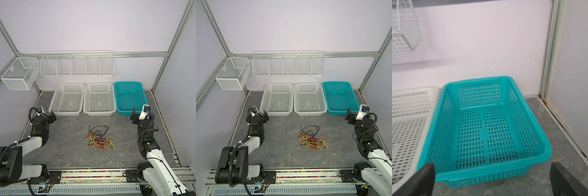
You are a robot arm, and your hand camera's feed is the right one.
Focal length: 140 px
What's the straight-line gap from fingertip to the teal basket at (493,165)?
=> 16.9 centimetres
